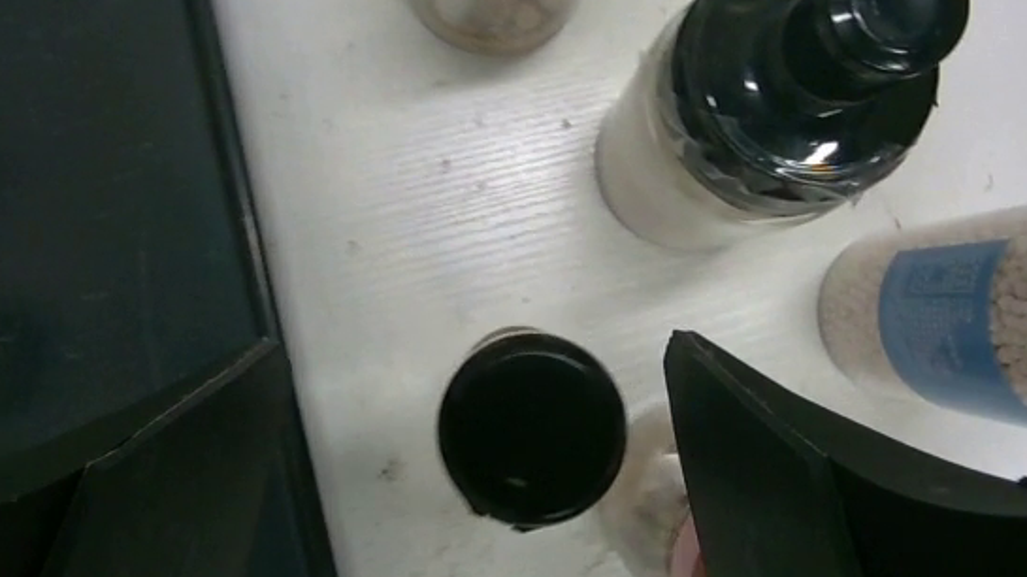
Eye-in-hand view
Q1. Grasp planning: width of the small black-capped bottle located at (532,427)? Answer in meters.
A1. 0.04 m

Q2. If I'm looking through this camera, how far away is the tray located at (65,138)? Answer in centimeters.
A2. 27 cm

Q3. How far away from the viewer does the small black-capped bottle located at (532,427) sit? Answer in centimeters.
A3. 15 cm

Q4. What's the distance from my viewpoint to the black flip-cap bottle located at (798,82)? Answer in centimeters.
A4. 14 cm

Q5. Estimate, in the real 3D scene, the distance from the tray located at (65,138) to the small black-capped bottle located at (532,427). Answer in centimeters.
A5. 21 cm

